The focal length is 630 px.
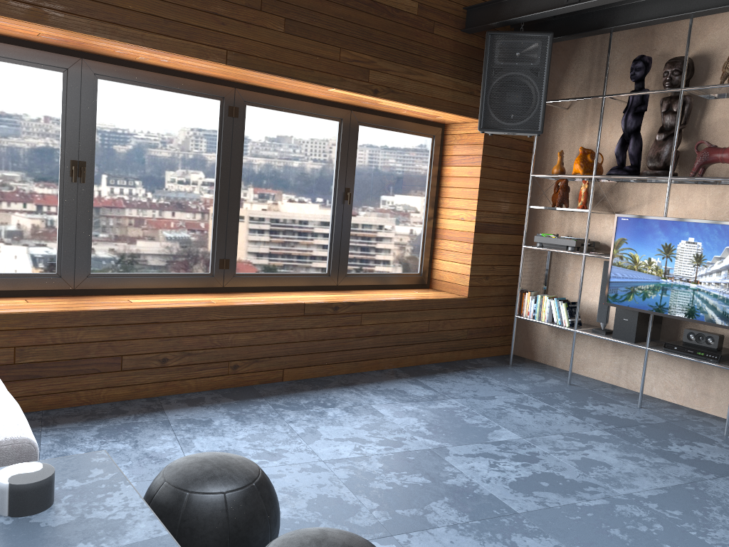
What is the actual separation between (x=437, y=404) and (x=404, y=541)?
1703mm

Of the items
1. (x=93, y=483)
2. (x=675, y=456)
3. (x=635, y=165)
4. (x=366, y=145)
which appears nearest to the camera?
(x=93, y=483)

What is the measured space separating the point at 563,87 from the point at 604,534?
3.80 m

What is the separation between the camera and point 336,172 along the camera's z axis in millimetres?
4802

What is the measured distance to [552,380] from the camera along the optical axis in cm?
484

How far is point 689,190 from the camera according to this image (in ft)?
14.5

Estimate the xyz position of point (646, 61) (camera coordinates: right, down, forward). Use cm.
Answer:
(199, -149, 446)

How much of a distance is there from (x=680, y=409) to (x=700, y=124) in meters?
1.96

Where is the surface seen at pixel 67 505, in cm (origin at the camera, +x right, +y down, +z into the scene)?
(-73, 57, 155)

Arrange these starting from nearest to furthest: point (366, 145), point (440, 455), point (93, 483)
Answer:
point (93, 483) < point (440, 455) < point (366, 145)

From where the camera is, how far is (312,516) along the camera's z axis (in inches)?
97.0

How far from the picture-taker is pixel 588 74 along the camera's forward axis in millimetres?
5046

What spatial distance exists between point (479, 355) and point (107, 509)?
4.16 meters

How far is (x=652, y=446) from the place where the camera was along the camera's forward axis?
3.56 metres

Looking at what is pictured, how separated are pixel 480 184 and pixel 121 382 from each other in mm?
3080

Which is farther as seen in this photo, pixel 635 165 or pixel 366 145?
pixel 366 145

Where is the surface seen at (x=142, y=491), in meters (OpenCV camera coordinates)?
(-0.90, 0.88, 2.55)

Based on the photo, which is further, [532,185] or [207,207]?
[532,185]

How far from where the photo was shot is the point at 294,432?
3.32 m

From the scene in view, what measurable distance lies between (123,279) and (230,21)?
1.69m

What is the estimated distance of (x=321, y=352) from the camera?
4373 mm

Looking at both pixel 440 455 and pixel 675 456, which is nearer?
pixel 440 455

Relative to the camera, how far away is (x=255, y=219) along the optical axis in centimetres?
445
